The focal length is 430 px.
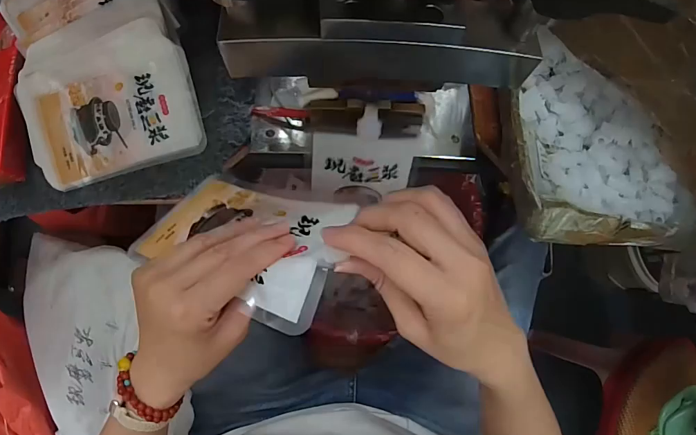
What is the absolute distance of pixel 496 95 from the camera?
0.416m

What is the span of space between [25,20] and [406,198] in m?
0.424

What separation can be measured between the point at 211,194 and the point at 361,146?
136 mm

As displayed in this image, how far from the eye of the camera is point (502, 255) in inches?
22.45

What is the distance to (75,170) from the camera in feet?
1.192

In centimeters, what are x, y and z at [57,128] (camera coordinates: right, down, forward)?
(-28.8, -9.2, 34.8)

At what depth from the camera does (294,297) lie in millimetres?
243

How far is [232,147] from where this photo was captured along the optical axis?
394 millimetres

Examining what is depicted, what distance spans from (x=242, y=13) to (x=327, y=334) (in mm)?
412

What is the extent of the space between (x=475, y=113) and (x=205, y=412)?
441 mm

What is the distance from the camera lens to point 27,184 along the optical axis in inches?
14.35

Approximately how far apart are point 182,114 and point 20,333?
0.427 meters

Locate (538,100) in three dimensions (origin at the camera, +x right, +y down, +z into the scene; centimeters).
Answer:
(19.4, -11.5, 38.7)

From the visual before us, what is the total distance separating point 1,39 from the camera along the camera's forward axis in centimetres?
34.1

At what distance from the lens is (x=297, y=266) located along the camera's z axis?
248 millimetres

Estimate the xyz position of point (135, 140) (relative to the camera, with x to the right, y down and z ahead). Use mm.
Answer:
(-205, -77, 374)

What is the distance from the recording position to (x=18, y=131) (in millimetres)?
347
